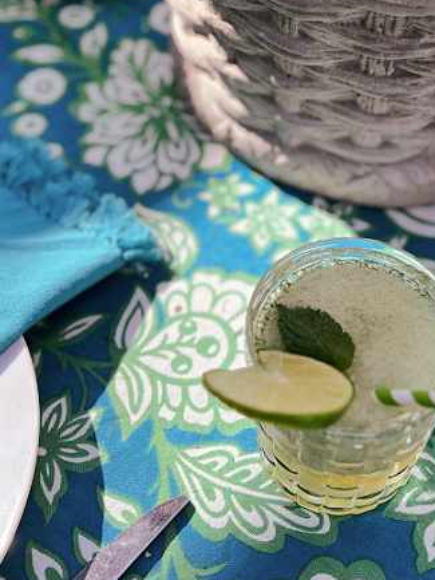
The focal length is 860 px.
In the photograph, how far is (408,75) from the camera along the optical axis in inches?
19.7

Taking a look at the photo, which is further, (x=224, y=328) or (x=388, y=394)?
(x=224, y=328)

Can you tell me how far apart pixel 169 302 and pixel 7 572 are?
0.20 m

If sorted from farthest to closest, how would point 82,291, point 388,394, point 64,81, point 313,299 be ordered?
point 64,81 > point 82,291 > point 313,299 > point 388,394

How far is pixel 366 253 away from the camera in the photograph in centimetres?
52

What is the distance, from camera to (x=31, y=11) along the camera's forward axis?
775mm

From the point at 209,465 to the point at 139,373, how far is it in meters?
0.08

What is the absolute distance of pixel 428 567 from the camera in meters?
0.50

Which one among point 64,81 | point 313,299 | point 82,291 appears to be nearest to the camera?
point 313,299

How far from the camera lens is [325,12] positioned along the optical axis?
0.47m

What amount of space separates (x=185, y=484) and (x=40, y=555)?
9 centimetres

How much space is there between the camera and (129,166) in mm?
678

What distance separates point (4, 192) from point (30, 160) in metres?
0.03

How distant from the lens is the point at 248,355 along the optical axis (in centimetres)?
48

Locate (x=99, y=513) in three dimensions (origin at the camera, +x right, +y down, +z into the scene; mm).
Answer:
(-68, 131, 521)

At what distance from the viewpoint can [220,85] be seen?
62cm

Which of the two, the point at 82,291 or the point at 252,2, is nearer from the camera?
the point at 252,2

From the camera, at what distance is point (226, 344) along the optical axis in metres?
0.58

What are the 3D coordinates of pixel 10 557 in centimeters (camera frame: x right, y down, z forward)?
(-12, 15, 51)

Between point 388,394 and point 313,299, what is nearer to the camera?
point 388,394

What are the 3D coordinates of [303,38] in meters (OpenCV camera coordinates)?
(0.05, -0.15, 0.50)

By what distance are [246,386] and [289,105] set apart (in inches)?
8.8

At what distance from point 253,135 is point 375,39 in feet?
0.59
